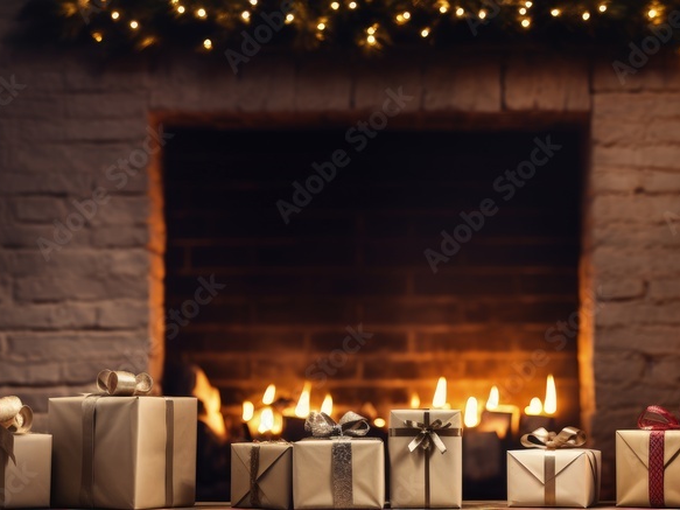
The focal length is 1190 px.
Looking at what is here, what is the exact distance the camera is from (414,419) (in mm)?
3088

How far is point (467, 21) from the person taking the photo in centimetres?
362

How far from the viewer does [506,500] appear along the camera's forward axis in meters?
3.60

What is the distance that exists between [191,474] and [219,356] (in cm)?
82

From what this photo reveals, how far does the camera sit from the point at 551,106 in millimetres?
3628

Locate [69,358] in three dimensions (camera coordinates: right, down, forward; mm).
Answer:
(-824, 317, 3691)

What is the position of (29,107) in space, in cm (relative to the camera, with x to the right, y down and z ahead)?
(-96, -46, 376)

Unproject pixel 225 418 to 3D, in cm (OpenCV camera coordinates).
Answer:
(-38, 54, 395)

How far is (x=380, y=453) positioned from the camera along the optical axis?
305 centimetres

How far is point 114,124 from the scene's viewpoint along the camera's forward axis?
12.3ft

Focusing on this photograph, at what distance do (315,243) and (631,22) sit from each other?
4.10 feet

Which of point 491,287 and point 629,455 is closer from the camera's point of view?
point 629,455

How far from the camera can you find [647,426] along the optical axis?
3219 mm

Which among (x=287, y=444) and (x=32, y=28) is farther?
(x=32, y=28)

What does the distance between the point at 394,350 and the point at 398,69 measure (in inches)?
36.5

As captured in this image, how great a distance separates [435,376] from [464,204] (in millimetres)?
578

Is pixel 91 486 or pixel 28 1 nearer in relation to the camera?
pixel 91 486

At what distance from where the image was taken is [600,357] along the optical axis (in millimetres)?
3570

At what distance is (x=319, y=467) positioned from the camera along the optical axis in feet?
10.0

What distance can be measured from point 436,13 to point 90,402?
1524 millimetres

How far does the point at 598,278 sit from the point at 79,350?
1.60m
